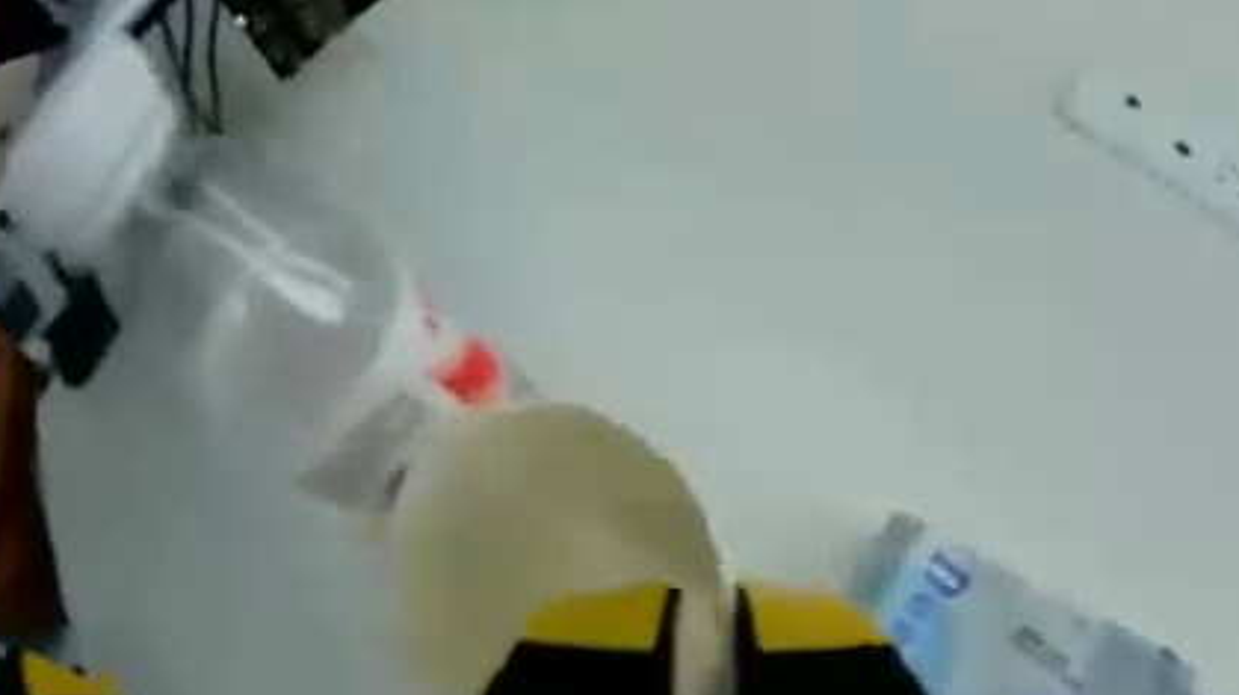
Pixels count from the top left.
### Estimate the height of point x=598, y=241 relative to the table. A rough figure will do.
0 cm

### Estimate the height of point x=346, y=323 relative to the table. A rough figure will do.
12 cm

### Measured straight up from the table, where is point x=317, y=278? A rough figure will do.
13 cm

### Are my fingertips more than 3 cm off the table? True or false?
True

